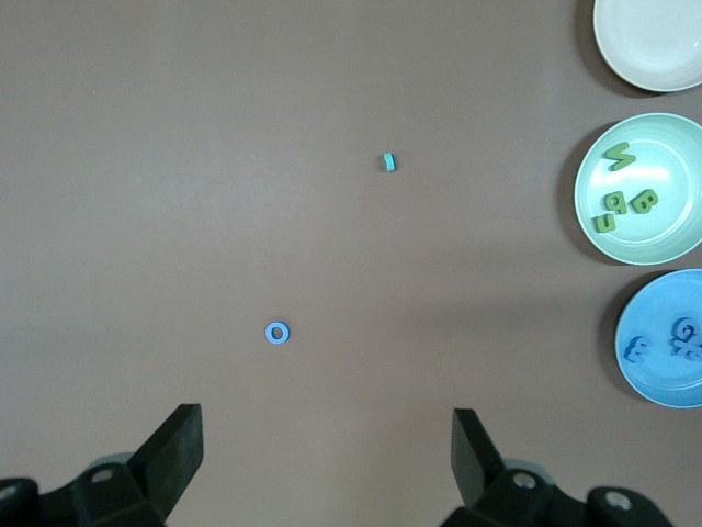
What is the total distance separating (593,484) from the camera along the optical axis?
25.10 inches

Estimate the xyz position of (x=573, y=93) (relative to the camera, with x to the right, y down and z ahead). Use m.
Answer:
(0.293, -0.234, 0.565)

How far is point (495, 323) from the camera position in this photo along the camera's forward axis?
0.61 meters

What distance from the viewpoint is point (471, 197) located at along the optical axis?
23.11 inches

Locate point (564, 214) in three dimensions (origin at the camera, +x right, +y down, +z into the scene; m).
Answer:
(0.291, -0.074, 0.587)

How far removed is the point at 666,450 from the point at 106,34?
99.6cm

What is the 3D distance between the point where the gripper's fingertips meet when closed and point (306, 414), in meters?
0.50

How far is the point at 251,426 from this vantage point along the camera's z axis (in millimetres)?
640

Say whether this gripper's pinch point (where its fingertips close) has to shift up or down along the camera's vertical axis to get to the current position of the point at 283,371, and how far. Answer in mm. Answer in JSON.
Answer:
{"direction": "down", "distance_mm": 90}

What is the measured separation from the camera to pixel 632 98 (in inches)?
22.21

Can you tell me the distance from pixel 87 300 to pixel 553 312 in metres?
0.68

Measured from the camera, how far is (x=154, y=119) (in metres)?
0.59

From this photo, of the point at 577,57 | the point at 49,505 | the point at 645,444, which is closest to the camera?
the point at 49,505

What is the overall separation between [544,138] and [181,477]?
59.1 centimetres

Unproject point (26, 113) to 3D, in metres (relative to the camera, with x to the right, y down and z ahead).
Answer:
(-0.458, -0.216, 0.589)

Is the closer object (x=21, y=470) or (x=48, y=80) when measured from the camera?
(x=48, y=80)

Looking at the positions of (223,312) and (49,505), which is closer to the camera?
(49,505)

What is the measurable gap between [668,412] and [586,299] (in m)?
0.21

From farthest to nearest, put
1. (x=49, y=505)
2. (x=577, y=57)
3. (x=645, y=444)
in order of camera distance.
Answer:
1. (x=645, y=444)
2. (x=577, y=57)
3. (x=49, y=505)

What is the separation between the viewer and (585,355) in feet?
2.01

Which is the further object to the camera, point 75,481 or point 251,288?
point 251,288

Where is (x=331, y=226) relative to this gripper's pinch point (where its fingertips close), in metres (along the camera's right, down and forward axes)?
(-0.021, -0.120, 0.434)

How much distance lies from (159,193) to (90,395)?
0.33 meters

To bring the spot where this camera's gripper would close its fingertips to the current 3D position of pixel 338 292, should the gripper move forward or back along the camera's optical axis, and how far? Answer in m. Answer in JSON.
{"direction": "forward", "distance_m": 0.445}

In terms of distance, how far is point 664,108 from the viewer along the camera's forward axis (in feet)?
1.85

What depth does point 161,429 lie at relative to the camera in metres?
0.13

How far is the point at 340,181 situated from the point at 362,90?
0.12 m
